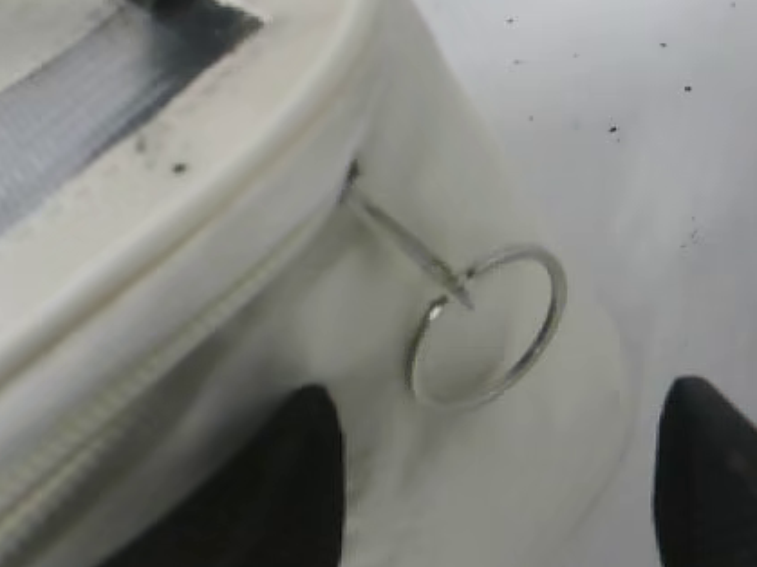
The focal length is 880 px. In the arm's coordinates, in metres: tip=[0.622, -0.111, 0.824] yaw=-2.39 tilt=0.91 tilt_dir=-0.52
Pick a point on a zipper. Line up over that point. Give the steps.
Zipper: pixel (89, 430)
Spot straight below the gripper: (619, 531)
Offset right in the picture ≈ -0.031 m
Offset up in the picture ≈ -0.004 m
Picture right, in the arm's axes = (cos(yaw), sin(yaw)) = (cos(-2.39), sin(-2.39)) = (-0.731, -0.683)
Picture up, in the arm's axes = (-sin(yaw), cos(yaw)) = (0.683, -0.731)
Move = offset right × picture right + offset up × picture up = -0.031 × (-0.731, -0.683) + (-0.004) × (0.683, -0.731) = (0.020, 0.024) m
New position = tip + move = (0.622, -0.111) + (0.020, 0.024) = (0.642, -0.087) m
Length of the move = √(0.020² + 0.024²) = 0.031 m
Lined up before the move (within 0.02 m)? 0.031 ≥ 0.02, so no
